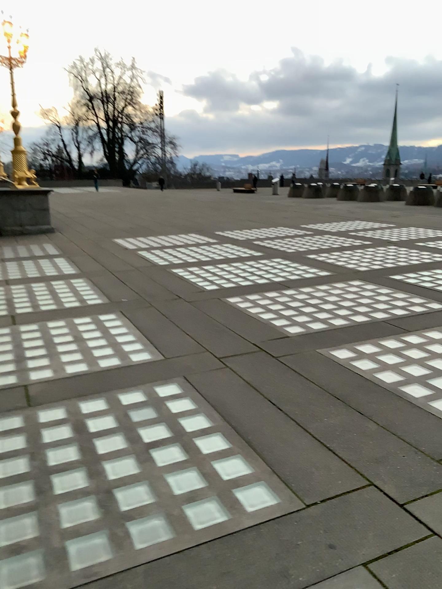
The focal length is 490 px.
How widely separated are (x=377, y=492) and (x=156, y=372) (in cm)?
202

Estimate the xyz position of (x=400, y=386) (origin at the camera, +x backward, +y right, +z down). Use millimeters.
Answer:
(-3604, 1323, 722)

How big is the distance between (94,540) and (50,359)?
7.38ft

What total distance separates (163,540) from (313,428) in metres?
1.23

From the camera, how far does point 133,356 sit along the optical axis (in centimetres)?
427

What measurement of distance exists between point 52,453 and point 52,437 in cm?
18

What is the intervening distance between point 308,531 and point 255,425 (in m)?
0.95

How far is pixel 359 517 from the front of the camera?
2.24 metres

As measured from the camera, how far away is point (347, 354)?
4234 mm

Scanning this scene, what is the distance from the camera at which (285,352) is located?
14.2ft

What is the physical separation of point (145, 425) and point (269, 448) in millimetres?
812

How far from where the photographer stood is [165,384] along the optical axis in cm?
371

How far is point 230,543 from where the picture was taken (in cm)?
211

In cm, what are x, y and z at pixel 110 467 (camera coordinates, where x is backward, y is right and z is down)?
(-267, -59, 97)

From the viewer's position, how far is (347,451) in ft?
9.09

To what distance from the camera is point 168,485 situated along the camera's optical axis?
2.53 meters

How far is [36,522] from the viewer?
2248mm

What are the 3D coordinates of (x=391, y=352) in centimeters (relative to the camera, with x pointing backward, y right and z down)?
(-427, 149, 56)
